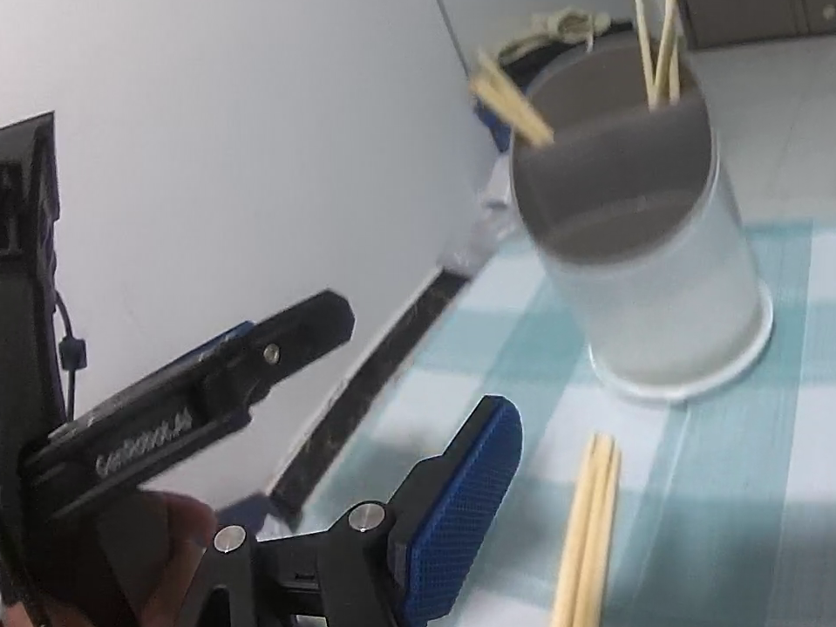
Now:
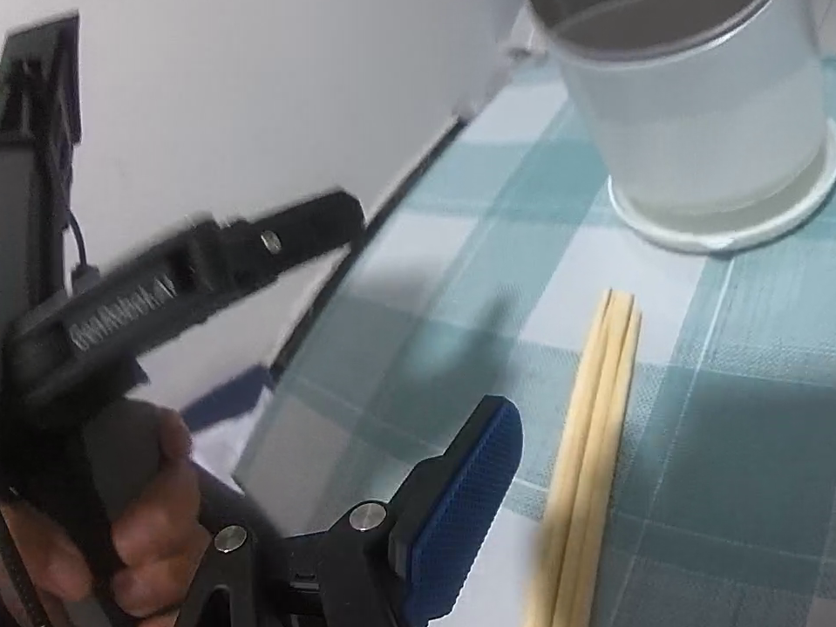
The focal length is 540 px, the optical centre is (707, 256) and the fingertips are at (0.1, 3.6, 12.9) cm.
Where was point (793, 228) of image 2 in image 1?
[737, 379]
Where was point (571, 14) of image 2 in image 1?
[553, 226]
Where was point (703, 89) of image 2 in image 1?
[658, 279]
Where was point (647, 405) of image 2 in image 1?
[629, 521]
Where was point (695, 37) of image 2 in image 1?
[648, 243]
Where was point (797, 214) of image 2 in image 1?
[739, 366]
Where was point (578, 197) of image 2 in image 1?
[563, 360]
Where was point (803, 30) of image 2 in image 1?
[733, 220]
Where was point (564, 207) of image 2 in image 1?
[552, 369]
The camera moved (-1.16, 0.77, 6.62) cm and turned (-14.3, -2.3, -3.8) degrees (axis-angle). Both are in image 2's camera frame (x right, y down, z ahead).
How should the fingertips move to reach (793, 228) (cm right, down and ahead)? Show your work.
Same point in image 1: (737, 379)
Lens distortion: small
Corrected for the turn = (737, 379) rotated by (14.3, 2.3, 3.8) degrees = (754, 245)
Shift in x = 754 − 793 = -39 px
Pixels from centre = 754 − 707 = 47 px
Depth = (focal length × move right − pixels from centre × move ahead) ÷ shift = (540 × (-1.16) − 47 × 6.62) ÷ (-39) = (-626.4 − 311.14) ÷ (-39) = -937.54 ÷ (-39) = 24.0 cm
Right of the camera = (x − centre x) × depth ÷ focal length = (793 − 707) × 24.0 ÷ 540 = 3.8 cm
Down from the camera = (y − centre y) × depth ÷ focal length = (228 − 256) × 24.0 ÷ 540 = -1.2 cm
Offset = (right, down, depth) − fingertips = (3.8, -1.2, 24.0) − (0.1, 3.6, 12.9) = (3.7, -4.8, 11.1) cm
Would the fingertips close on that exact spot? no
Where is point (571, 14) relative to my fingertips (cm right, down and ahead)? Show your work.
Same point in image 1: (553, 226)
Lens distortion: too large to triangulate
Depth ≈ 19.0 cm
Right of the camera ≈ -5.3 cm
Down from the camera ≈ -9.4 cm
Offset = (right, down, depth) − fingertips = (-5.3, -9.4, 19.0) − (0.1, 3.6, 12.9) = (-5.4, -13.0, 6.1) cm
Would the fingertips close on that exact spot? no
